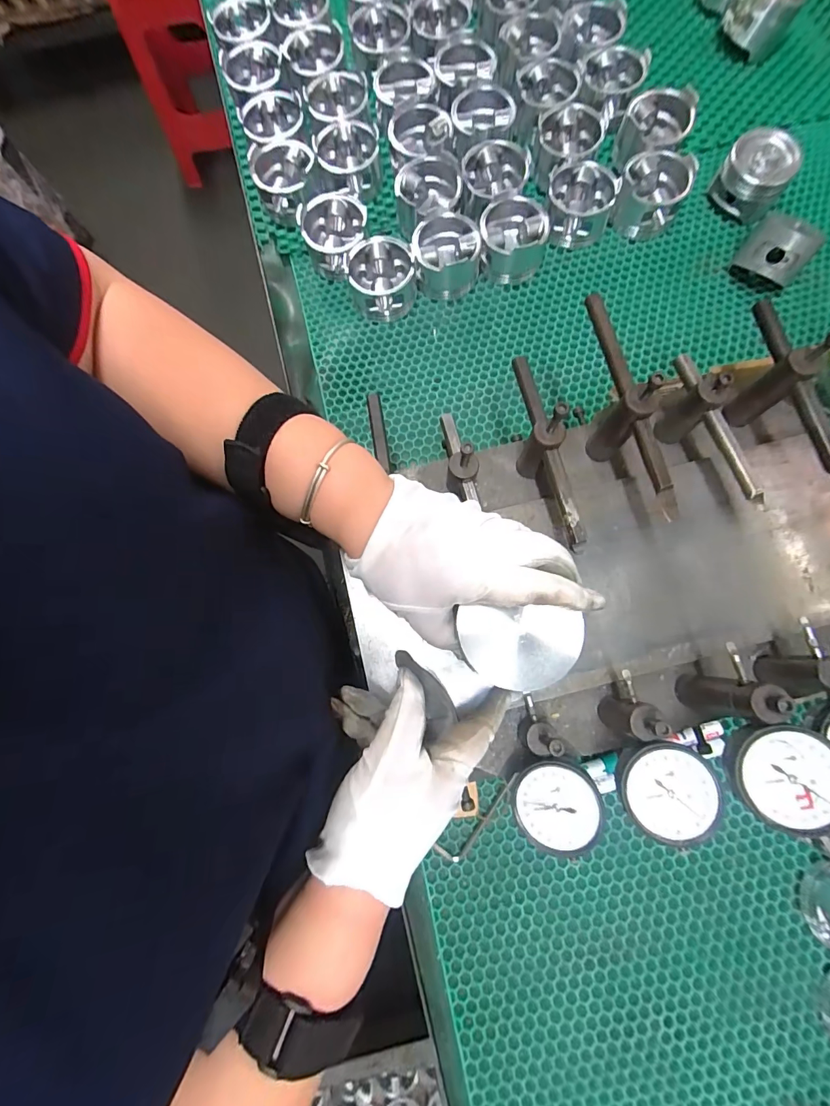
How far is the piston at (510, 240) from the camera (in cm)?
50.6
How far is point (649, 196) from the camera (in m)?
0.483
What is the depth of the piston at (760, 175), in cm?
49.9
